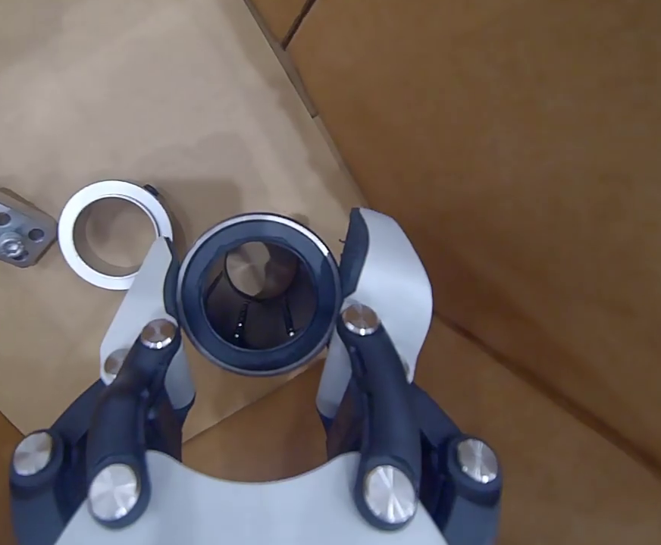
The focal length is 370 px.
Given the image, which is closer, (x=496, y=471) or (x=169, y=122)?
(x=496, y=471)

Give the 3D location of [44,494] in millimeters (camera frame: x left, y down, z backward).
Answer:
(50, 40, -57)

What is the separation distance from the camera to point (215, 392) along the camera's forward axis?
195 mm

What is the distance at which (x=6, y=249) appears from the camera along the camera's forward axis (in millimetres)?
127

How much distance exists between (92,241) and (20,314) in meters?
0.050

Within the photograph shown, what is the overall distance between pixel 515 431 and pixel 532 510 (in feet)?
0.088

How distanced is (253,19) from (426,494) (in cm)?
17.7

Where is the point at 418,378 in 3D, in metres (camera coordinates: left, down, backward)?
(-0.040, 0.052, -0.185)

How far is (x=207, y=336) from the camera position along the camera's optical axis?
103mm

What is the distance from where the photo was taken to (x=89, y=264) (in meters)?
0.145

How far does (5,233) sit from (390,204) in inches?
6.43

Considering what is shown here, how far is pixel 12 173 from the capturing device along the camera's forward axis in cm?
13.3

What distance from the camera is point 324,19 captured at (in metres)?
0.115

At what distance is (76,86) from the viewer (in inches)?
5.19

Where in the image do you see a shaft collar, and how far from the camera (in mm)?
(73, 237), 139 mm

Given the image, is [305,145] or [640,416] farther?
[305,145]

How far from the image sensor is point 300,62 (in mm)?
149

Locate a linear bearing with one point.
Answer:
(258, 313)
